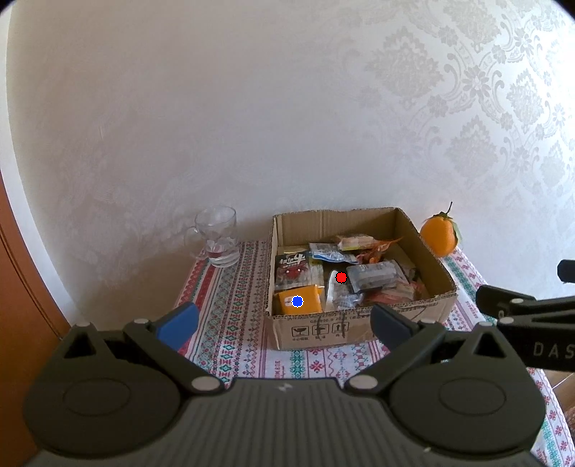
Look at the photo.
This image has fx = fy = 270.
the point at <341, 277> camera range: 40 cm.
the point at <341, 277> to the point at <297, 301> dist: 9 cm.
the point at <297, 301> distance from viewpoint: 34 cm.
